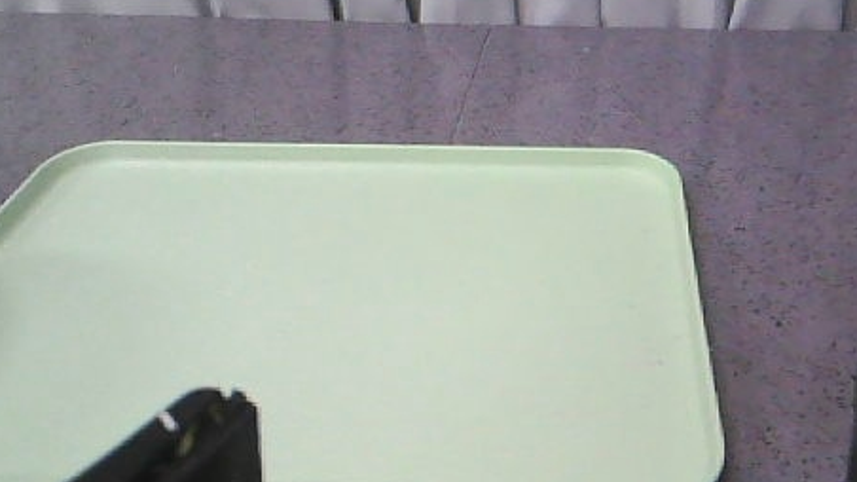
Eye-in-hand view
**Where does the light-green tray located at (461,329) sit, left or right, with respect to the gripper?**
left

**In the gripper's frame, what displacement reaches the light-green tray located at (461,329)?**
left: 3.7 cm, down: 14.5 cm, forward: 29.3 cm

